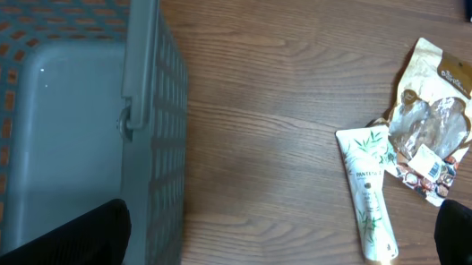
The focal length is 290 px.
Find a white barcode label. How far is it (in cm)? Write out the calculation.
Location: (426, 162)
Endpoints: (415, 154), (439, 172)
Apparent size = sqrt((439 - 415)**2 + (172 - 154)**2) = 30 px
Actual size ~ 4.6 cm
Depth = focal length * actual size / apparent size = 290 * 4.6 / 30 = 44.5 cm
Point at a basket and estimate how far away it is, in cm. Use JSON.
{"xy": [89, 73], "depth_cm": 44.0}
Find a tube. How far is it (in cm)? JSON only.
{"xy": [367, 149], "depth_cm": 43.0}
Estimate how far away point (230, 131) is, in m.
0.452
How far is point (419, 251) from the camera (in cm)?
45.4
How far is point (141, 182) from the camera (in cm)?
17.9
